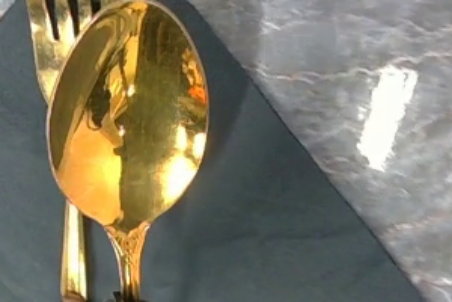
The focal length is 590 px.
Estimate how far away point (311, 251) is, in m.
0.16
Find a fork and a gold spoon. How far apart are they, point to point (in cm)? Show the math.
Fork: at (56, 26), depth ≈ 14.2 cm
Gold spoon: at (130, 104), depth ≈ 12.0 cm
Difference in the image plane ≈ 3.0 cm
Depth difference = 14.2 - 12.0 = 2.2 cm
Distance = sqrt(difference in the image plane^2 + depth difference^2) = sqrt(3.0^2 + 2.2^2) = 3.7 cm
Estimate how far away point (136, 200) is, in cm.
13.0
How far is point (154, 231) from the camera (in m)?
0.16
